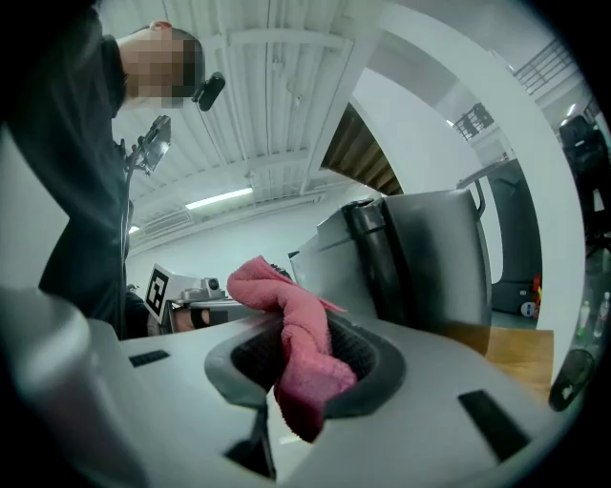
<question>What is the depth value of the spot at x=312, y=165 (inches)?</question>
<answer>94.6 in</answer>
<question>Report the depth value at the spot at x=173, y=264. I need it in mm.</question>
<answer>3001 mm</answer>
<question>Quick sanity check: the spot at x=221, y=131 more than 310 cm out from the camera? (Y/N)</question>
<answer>N</answer>
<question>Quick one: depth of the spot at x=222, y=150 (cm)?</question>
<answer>174.1 cm</answer>
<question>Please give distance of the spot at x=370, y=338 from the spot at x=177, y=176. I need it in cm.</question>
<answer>292.9 cm</answer>
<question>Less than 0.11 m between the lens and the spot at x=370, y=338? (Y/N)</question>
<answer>Y</answer>
